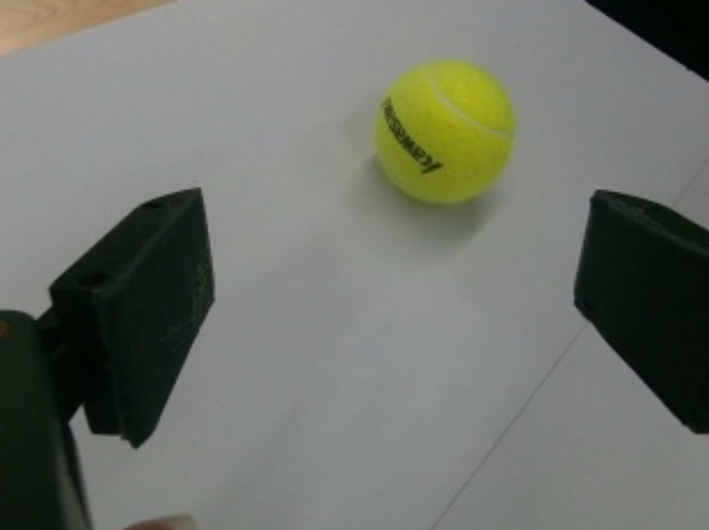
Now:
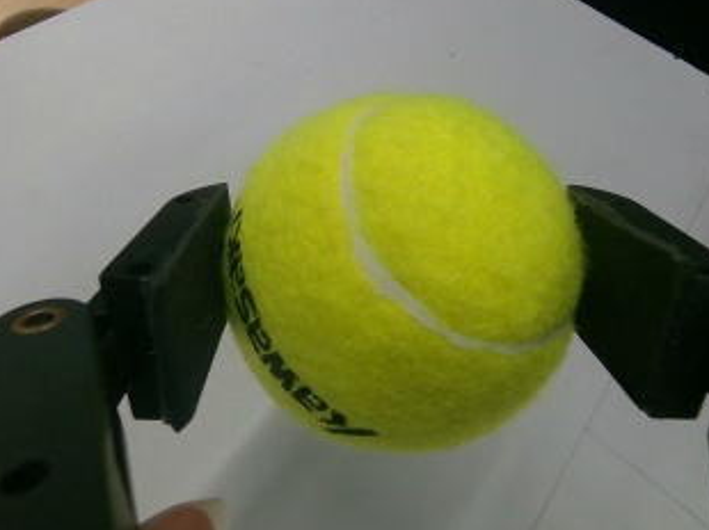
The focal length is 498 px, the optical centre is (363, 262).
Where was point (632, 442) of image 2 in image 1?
hidden
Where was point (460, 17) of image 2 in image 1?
[522, 20]
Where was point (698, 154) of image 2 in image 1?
[700, 136]
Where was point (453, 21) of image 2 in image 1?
[517, 23]
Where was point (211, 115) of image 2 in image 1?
[344, 61]
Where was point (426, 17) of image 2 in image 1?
[497, 17]
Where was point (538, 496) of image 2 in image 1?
[575, 325]
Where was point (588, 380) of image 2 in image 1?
hidden
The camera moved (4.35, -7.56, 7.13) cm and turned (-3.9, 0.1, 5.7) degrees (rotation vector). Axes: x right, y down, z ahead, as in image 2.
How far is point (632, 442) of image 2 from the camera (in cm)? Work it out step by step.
Match in image 1: hidden, so can't triangulate
Depth ≈ 18.2 cm
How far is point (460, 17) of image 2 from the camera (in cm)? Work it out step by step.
Match in image 1: (522, 20)
Lens distortion: small
Without the rotation = (522, 20) rotated by (3.9, -0.1, -5.7) degrees = (500, -39)
Parallax in y = -39 − 17 = -56 px
Pixels from centre = -39 − 262 = -301 px
Depth = (focal length × move down − pixels from centre × move ahead) ÷ parallax = (498 × (-7.56) − (-301) × 7.13) ÷ (-56) = (-3764.88 − (-2146.13)) ÷ (-56) = -1618.75 ÷ (-56) = 28.9 cm
